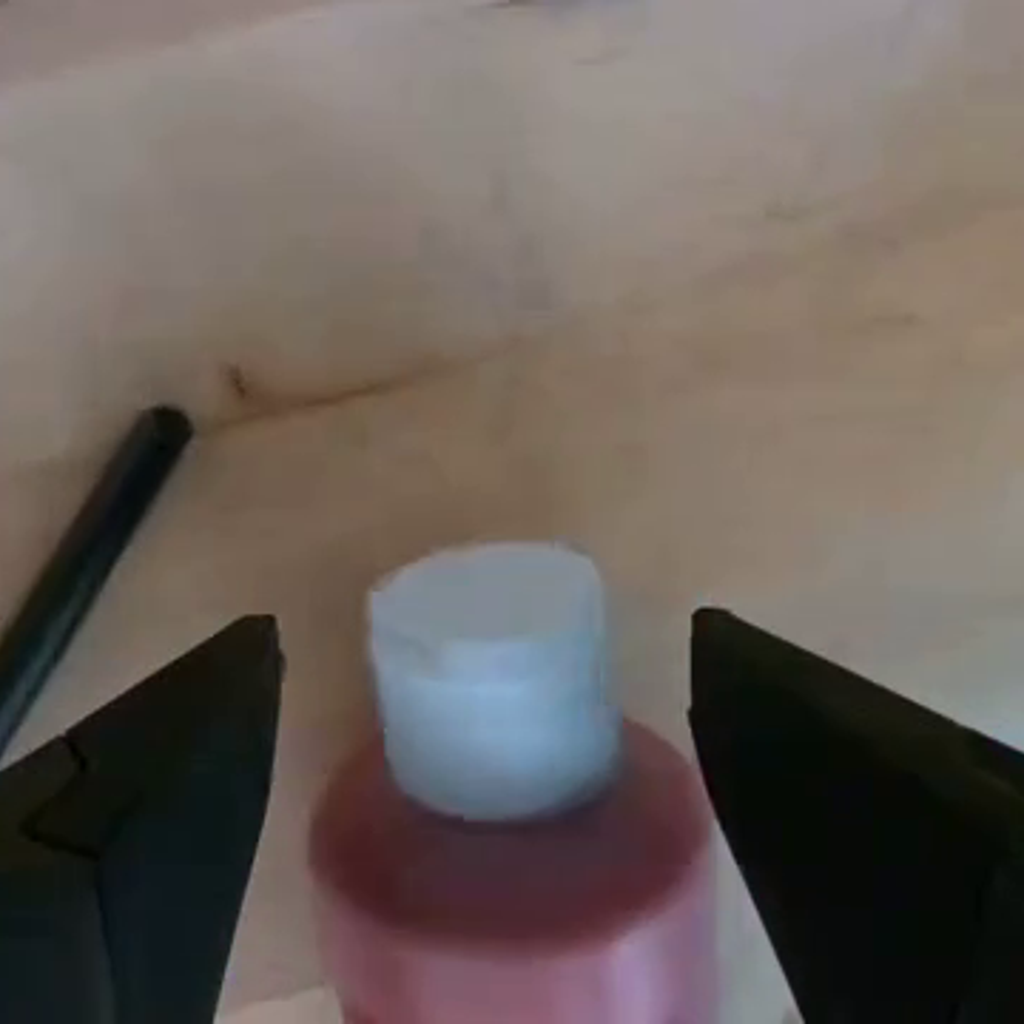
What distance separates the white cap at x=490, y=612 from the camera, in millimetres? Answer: That's 103 millimetres.
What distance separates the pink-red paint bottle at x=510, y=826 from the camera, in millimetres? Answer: That's 105 millimetres.
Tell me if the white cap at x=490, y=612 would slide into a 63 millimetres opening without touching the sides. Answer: yes
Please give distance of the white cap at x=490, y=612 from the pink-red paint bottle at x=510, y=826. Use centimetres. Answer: The distance is about 2.5 centimetres.
